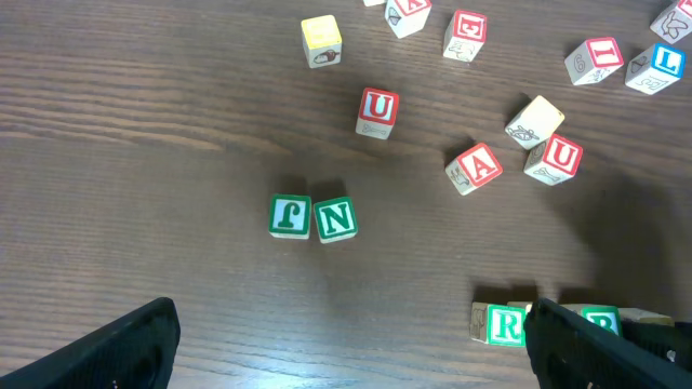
Input: Which direction, left or right, aligns the end effector with the green-lettered cube at (x=289, y=214)?
Output: Left
Input: The distance from the gripper fingertips to the red-lettered cube at (x=474, y=168) is what?
Output: Approx. 0.224 m
Input: pointing at the yellow block at (x=320, y=28): required horizontal and vertical move
Output: Left by 0.024 m and up by 0.068 m
Input: Is the yellow block at (x=320, y=28) still farther away than 0.1 m along the line the tool tip is pointing? Write 1 for yes and 0 for no.
Output: 1
